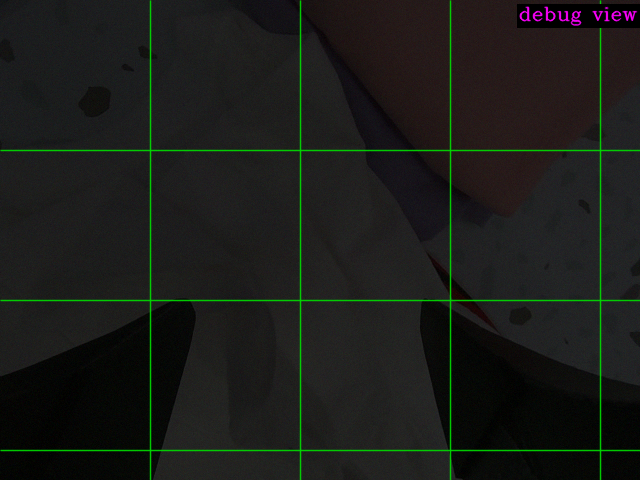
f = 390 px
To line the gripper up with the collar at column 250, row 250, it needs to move 3.9cm left.
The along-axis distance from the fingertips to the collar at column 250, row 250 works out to 8.0cm.
